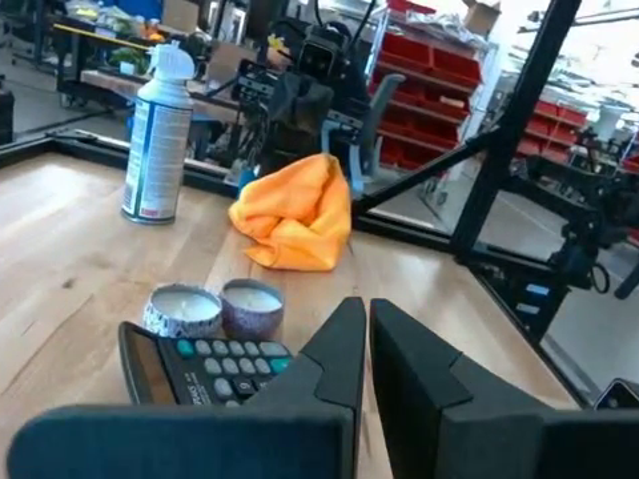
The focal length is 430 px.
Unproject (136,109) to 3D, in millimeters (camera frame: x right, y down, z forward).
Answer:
(-224, -159, 530)

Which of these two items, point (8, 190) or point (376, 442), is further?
point (8, 190)

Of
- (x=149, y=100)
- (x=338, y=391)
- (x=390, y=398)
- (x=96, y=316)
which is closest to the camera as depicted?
(x=338, y=391)

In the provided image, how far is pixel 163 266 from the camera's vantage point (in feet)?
1.587

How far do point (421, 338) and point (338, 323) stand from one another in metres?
0.017

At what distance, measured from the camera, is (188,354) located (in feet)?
1.043

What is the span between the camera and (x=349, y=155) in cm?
59.4

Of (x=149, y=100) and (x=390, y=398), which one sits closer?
(x=390, y=398)

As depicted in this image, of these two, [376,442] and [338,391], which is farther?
[376,442]

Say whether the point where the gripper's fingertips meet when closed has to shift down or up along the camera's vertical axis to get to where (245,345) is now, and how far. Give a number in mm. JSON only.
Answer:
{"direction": "down", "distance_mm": 69}

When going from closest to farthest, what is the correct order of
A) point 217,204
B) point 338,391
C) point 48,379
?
point 338,391
point 48,379
point 217,204

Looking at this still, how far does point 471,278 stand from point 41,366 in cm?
63.5

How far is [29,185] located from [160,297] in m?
0.351

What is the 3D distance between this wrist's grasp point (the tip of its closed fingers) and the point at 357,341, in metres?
0.031

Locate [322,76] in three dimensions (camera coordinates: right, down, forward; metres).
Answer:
(0.005, -0.218, 0.580)

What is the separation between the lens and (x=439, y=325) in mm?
547

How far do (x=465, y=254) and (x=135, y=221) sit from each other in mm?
579

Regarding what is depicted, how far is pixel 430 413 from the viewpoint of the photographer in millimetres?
60

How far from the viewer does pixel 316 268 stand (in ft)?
1.914

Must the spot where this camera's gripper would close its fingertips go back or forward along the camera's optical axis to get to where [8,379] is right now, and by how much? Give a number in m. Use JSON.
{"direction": "forward", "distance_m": 0.182}

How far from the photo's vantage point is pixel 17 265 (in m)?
0.411

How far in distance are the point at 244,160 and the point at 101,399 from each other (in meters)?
0.528

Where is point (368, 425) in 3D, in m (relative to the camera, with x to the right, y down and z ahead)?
(0.040, 0.151, 0.348)

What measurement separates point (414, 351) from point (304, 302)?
0.431 metres

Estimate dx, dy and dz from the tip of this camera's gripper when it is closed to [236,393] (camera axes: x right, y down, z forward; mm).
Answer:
(-70, 88, 193)

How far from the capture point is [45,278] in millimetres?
404

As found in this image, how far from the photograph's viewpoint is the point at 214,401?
285mm
